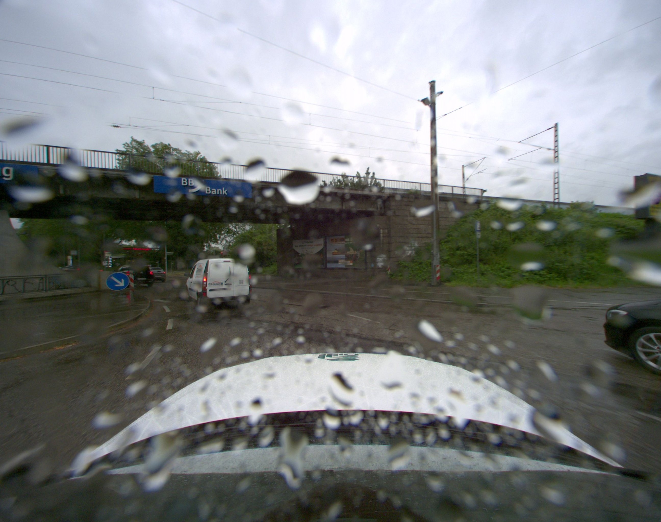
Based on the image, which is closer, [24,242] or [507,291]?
[507,291]

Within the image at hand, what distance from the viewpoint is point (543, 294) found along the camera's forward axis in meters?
10.3

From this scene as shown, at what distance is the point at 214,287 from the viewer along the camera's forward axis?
8020mm

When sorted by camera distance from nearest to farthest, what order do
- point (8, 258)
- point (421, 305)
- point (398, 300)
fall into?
1. point (421, 305)
2. point (398, 300)
3. point (8, 258)

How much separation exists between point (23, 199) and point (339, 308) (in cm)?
1910

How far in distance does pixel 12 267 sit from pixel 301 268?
16691mm

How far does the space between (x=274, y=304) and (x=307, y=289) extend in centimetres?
482

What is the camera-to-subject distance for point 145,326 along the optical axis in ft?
27.7

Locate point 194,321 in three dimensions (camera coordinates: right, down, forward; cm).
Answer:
(-436, 189, 769)

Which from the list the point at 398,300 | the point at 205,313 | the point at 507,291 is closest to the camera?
the point at 205,313

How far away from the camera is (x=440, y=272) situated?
13969 mm

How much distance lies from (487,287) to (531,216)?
10296 millimetres

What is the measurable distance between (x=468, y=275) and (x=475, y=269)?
3.24 ft

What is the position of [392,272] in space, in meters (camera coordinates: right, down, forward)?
(4.12, 0.91, 17.89)

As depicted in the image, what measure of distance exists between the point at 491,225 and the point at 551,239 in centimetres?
336

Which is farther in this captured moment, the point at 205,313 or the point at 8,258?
the point at 8,258

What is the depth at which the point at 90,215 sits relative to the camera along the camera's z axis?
17938 millimetres

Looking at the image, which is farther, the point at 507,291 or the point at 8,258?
the point at 8,258

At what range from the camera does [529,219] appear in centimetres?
1600

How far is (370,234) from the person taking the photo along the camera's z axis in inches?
726

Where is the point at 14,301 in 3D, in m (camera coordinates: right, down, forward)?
(-13.12, 1.68, 10.12)

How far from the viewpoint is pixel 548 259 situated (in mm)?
13500

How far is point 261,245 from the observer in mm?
30549
